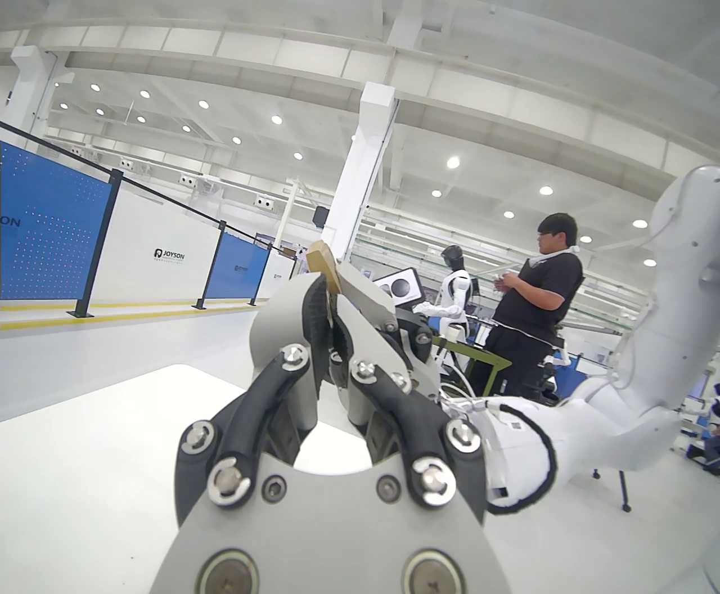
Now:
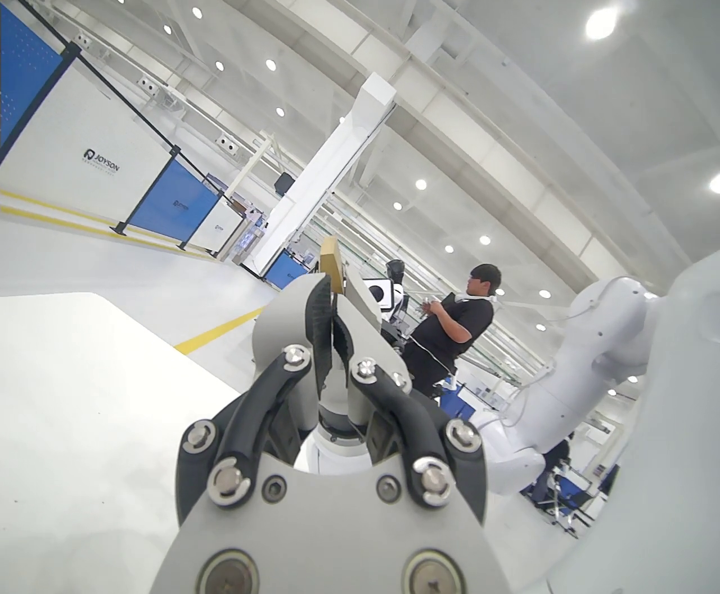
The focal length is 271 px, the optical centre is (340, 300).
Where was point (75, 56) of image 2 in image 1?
[120, 180]
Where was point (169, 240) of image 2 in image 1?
[240, 301]
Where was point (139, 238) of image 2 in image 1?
[217, 307]
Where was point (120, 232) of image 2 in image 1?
[201, 307]
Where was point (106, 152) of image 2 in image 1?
[170, 247]
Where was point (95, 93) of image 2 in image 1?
[146, 202]
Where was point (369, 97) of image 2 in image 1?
[371, 106]
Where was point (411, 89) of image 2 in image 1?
[408, 79]
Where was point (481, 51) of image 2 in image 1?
[464, 11]
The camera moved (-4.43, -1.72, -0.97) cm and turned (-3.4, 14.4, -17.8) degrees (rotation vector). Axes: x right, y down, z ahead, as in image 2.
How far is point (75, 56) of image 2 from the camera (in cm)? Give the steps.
In image 1: (120, 180)
Lens distortion: too large to triangulate
Estimated depth: about 145.7 cm
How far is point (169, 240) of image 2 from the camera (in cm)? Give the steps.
In image 1: (240, 301)
Lens distortion: small
Without the rotation = (240, 301) rotated by (3.4, -14.4, 17.8) degrees = (161, 237)
Shift in x = 161 - 169 = -8 px, too small to triangulate
Estimated depth: about 395.2 cm
